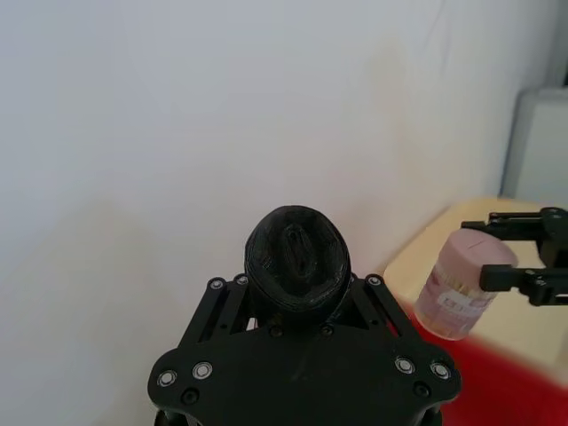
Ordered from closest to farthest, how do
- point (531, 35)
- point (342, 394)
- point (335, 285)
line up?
1. point (342, 394)
2. point (335, 285)
3. point (531, 35)

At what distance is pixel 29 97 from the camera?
0.196 metres

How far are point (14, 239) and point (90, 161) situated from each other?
62 millimetres

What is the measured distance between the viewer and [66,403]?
227mm

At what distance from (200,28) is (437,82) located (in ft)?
1.380

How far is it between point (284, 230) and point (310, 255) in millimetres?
16

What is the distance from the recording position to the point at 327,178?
1.280 ft

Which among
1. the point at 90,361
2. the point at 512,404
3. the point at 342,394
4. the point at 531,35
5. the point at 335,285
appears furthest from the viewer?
the point at 531,35

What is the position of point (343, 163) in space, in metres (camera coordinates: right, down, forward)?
(0.067, -0.051, 0.405)

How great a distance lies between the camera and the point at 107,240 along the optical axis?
0.237 meters

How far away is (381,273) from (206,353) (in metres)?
0.432

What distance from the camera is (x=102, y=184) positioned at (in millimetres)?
232

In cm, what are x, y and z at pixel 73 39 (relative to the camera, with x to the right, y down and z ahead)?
(-12.3, -9.7, 20.0)

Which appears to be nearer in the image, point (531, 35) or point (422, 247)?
point (422, 247)

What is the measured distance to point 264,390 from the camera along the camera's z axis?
94mm

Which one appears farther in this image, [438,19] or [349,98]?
[438,19]

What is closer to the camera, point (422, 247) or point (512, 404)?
point (512, 404)

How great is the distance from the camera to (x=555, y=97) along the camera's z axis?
83.7cm

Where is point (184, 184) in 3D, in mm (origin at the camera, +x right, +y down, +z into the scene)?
(-80, -19, 276)

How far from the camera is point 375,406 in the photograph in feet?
0.292

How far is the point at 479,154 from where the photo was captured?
29.42 inches

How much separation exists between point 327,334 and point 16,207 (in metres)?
0.192

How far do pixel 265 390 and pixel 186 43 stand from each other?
23.7 cm
